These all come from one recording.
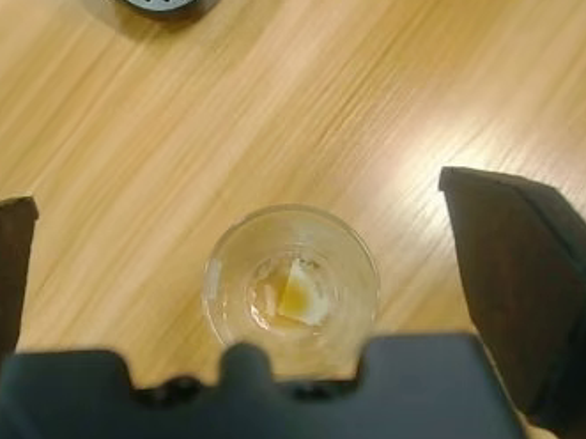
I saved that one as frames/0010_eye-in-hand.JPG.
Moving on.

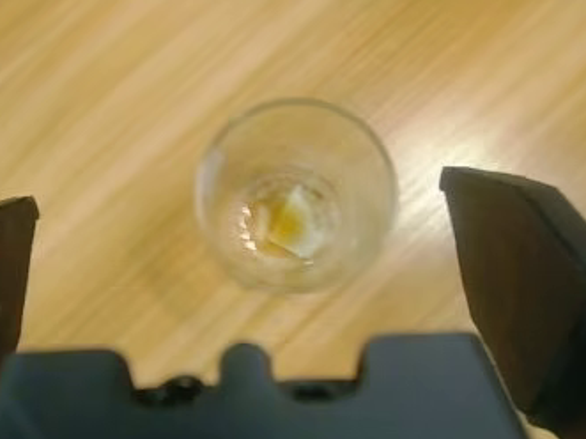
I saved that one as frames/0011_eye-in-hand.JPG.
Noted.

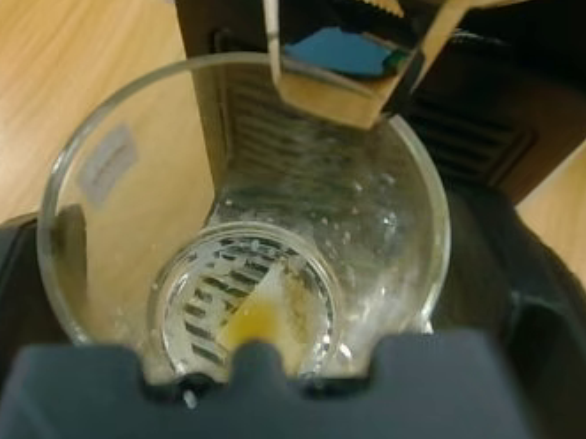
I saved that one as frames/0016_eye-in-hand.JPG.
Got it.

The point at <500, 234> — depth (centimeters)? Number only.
9.7
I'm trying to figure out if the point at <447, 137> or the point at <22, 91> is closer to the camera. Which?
point at <447, 137>
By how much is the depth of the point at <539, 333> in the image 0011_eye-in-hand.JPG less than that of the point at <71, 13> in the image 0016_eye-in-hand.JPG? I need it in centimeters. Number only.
17.0
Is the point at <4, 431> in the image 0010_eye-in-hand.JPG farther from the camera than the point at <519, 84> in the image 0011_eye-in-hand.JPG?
No
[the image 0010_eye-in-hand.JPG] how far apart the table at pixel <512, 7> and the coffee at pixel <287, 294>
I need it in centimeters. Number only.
20.8
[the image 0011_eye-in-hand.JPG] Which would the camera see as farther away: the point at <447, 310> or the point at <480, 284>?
point at <447, 310>
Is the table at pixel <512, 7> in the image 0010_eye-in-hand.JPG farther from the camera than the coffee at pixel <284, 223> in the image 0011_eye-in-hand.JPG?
Yes
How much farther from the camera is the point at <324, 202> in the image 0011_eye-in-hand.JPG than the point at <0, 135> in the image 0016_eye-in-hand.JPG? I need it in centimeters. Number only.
4.2
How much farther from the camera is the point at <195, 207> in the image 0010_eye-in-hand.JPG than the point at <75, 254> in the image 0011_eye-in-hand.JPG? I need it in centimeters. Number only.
4.2
